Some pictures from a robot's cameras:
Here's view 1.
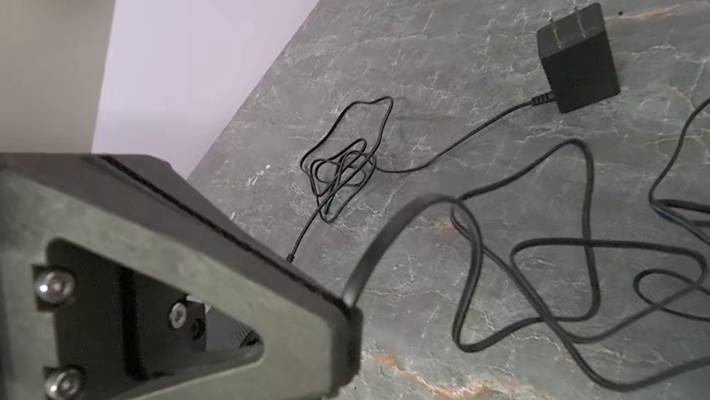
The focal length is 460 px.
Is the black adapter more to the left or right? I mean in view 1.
right

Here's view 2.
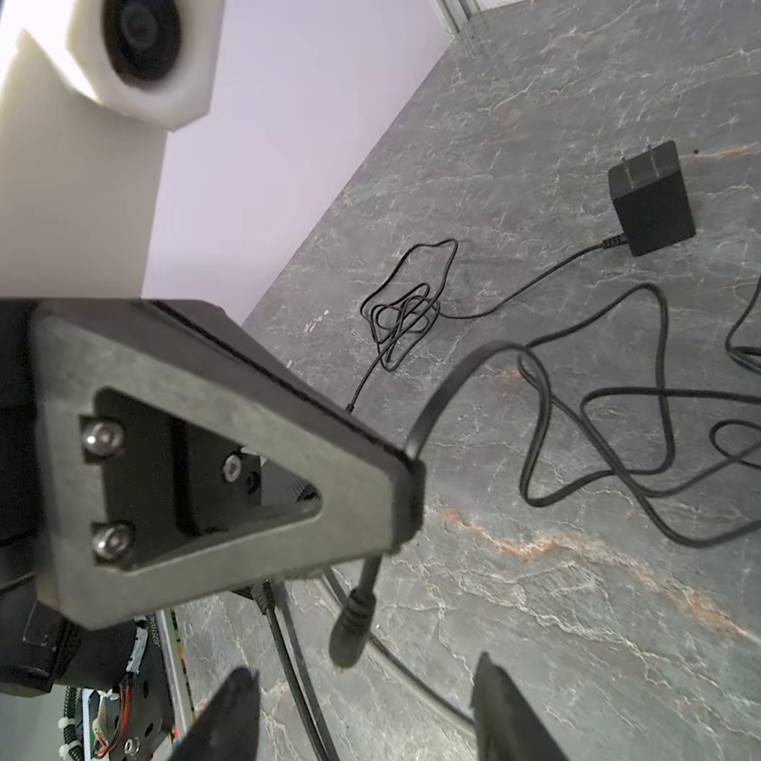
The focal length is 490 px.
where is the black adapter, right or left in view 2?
right

